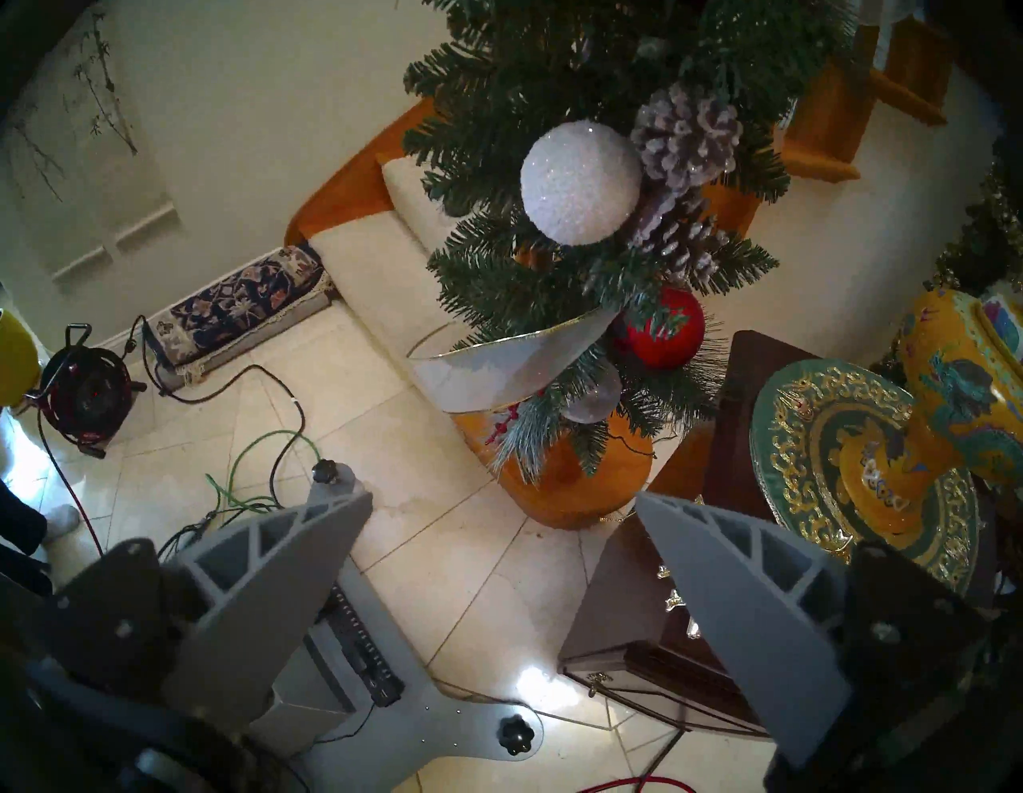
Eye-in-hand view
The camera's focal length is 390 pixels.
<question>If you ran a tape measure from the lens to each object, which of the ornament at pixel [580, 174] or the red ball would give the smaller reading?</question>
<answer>The ornament</answer>
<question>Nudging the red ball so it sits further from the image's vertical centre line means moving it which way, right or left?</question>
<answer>Right</answer>
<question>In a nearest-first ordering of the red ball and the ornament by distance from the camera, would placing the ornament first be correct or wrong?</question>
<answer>Correct</answer>
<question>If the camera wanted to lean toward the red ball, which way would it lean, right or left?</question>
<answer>Right</answer>
